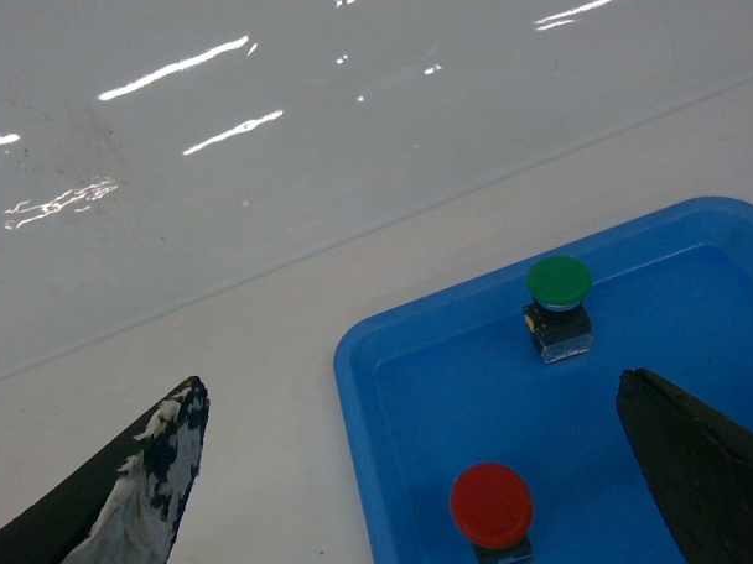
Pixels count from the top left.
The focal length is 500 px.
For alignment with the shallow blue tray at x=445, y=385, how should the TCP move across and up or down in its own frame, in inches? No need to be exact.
Right by 2 inches / down by 7 inches.

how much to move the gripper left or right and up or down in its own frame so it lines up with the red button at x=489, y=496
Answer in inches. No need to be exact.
Right by 2 inches / down by 5 inches.

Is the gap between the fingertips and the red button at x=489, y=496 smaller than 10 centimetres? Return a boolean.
False

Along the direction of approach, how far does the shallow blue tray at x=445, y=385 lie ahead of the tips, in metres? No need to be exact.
0.19 metres.

